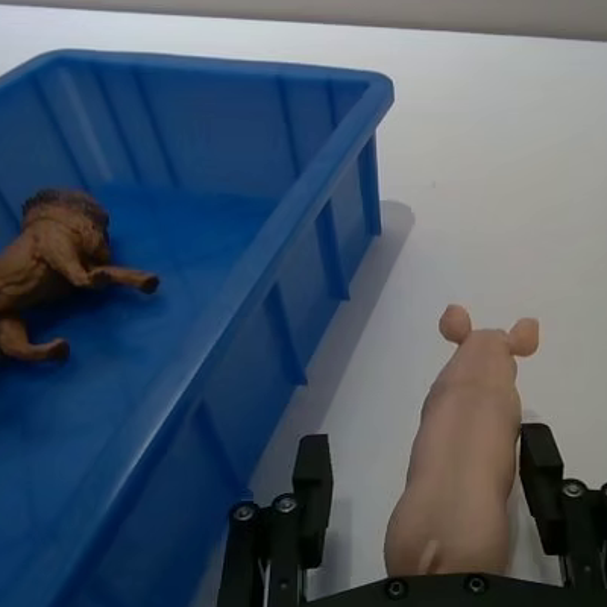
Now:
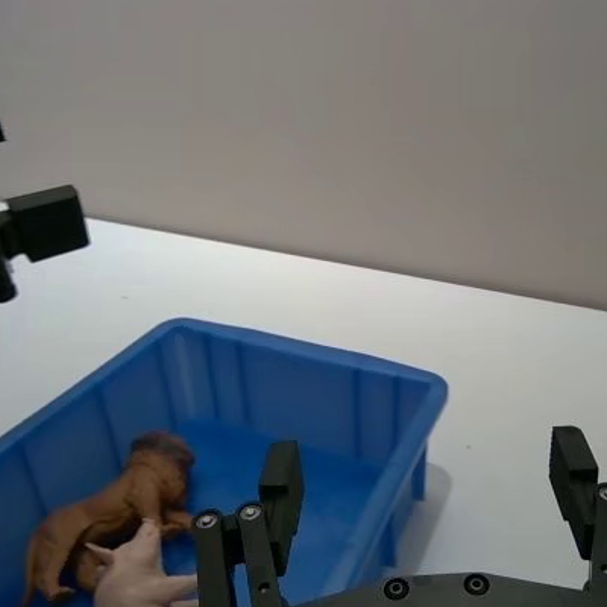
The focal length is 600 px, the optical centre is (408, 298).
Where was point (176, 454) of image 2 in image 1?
[82, 205]
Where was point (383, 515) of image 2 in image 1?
[308, 210]
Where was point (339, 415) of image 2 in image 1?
[271, 147]
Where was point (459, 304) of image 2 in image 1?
[419, 47]
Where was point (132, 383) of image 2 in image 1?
[11, 128]
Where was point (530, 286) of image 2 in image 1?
[502, 20]
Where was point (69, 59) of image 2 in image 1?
out of view
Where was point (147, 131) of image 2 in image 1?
out of view
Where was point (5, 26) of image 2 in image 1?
out of view
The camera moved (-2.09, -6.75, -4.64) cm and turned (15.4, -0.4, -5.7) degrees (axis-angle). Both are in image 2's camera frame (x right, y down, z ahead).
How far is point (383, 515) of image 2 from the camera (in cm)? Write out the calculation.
In image 1: (308, 210)
Lens distortion: small
Without the rotation = (308, 210) rotated by (-15.4, 0.4, 5.7) degrees = (314, 363)
Disparity in y = 363 - 515 = -152 px
Pixels from centre = 363 - 298 = 65 px
Depth = (focal length * move down - pixels from centre * move ahead) / disparity = (600 * (-6.75) - 65 * (-4.64)) / (-152) = (-4050 - (-301.6)) / (-152) = -3748.4 / (-152) = 24.7 cm
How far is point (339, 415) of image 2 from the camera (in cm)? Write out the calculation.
In image 1: (271, 147)
Lens distortion: small
Without the rotation = (271, 147) rotated by (-15.4, 0.4, 5.7) degrees = (287, 299)
Disparity in y = 299 - 415 = -116 px
Pixels from centre = 299 - 298 = 1 px
Depth = (focal length * move down - pixels from centre * move ahead) / disparity = (600 * (-6.75) - 1 * (-4.64)) / (-116) = (-4050 - (-4.64)) / (-116) = -4045.36 / (-116) = 34.9 cm
